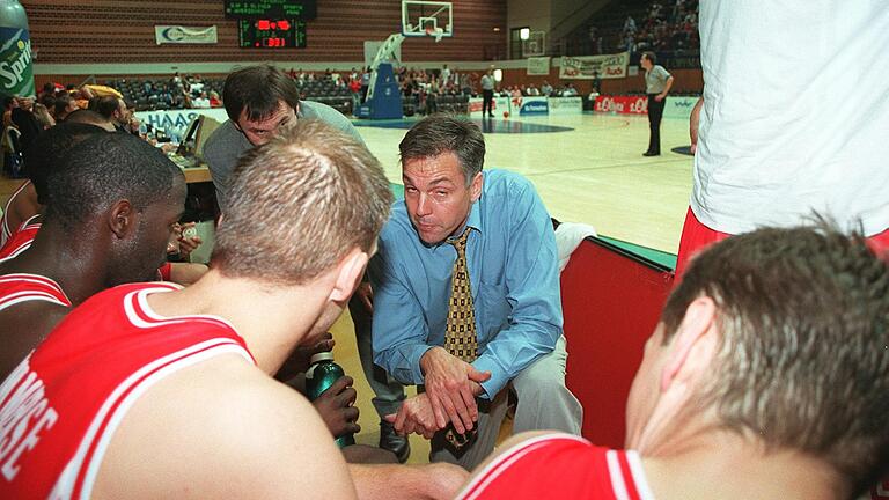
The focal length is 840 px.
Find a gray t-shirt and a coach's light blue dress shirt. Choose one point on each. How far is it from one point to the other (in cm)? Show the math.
Gray t-shirt: pixel (239, 144), depth ≈ 221.3 cm
Coach's light blue dress shirt: pixel (492, 279), depth ≈ 159.8 cm
Gap in the image plane ≈ 71.5 cm
Depth gap = 221.3 - 159.8 = 61.5 cm
Total distance = sqrt(gap in the image plane^2 + depth gap^2) = sqrt(71.5^2 + 61.5^2) = 94.3 cm
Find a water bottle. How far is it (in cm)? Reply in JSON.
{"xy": [323, 382], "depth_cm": 146.4}
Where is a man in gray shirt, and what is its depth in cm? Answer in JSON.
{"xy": [256, 127], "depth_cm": 202.7}
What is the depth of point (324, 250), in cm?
93.2
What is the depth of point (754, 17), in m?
1.152
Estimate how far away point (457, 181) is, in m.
1.528
